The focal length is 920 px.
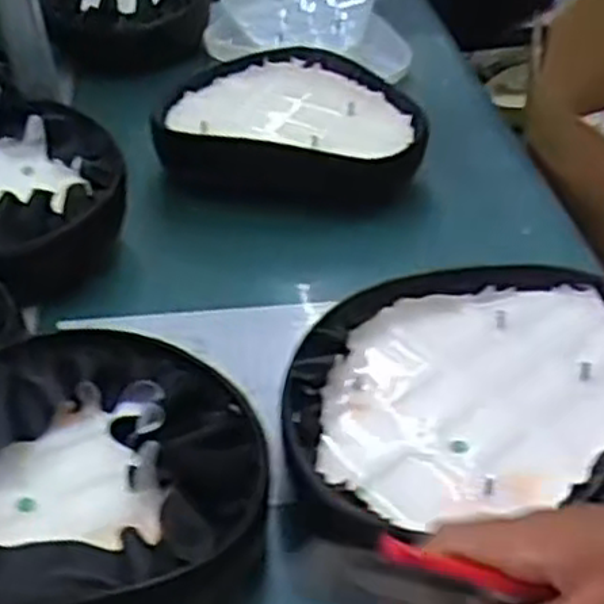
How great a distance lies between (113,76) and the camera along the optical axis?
1193 millimetres

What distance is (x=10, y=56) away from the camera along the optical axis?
1059 mm

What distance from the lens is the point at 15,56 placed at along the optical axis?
1.061 metres

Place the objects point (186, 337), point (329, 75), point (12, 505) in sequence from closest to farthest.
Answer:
1. point (12, 505)
2. point (186, 337)
3. point (329, 75)

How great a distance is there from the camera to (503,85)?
2.654m

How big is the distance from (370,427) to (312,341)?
74mm

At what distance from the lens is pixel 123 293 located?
3.260 ft

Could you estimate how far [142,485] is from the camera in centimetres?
56.9

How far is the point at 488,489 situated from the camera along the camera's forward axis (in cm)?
56.6

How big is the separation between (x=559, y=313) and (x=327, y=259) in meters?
0.301

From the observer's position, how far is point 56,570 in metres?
0.518

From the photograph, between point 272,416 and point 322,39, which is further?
point 322,39

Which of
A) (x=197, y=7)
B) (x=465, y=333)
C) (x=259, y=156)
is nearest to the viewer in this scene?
(x=465, y=333)

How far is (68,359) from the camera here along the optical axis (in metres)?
0.647

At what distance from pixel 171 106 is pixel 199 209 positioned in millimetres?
148

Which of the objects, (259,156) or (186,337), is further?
(259,156)

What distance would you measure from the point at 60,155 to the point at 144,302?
18.7 centimetres

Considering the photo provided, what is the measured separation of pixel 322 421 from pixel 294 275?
345 mm

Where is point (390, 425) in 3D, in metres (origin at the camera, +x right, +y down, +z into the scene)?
(0.058, 0.081, 0.611)

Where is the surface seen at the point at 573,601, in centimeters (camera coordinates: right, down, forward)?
(10.4, 11.5, 36.5)

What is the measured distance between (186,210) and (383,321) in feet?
1.045

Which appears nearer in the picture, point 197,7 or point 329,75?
point 329,75

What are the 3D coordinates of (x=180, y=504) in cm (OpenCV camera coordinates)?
(-7.1, 11.8, 53.9)
